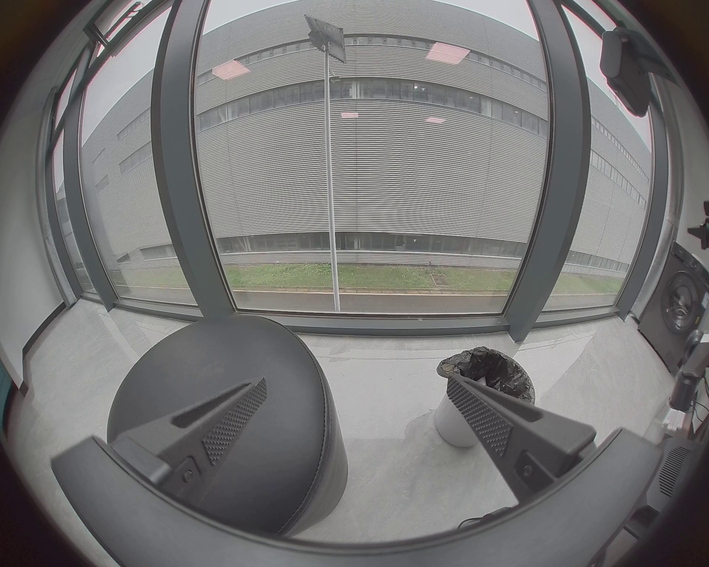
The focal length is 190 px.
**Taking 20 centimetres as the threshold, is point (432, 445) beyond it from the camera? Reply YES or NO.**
YES

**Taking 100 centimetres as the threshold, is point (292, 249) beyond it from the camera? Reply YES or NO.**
NO

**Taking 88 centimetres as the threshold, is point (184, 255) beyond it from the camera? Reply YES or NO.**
NO

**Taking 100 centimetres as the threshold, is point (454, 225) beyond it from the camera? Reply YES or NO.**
NO

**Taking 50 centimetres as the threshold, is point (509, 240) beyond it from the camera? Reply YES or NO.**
YES

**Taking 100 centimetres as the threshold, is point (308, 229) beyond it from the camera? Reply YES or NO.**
NO

